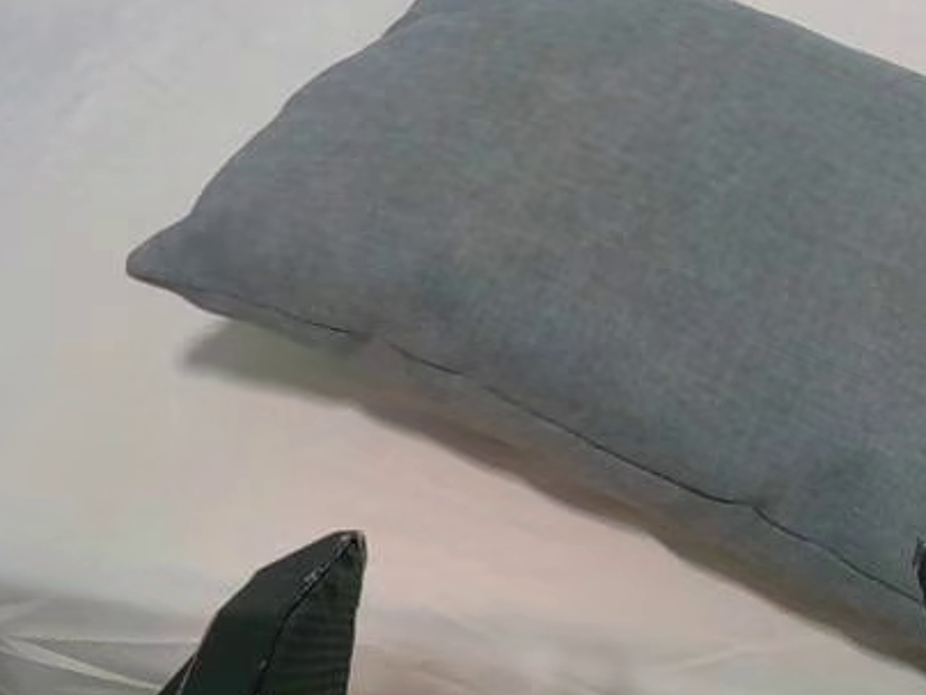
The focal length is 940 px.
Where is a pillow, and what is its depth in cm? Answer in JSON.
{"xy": [794, 297], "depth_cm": 28.5}
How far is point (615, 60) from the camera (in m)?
0.325
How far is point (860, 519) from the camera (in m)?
0.279
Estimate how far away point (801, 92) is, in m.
0.327
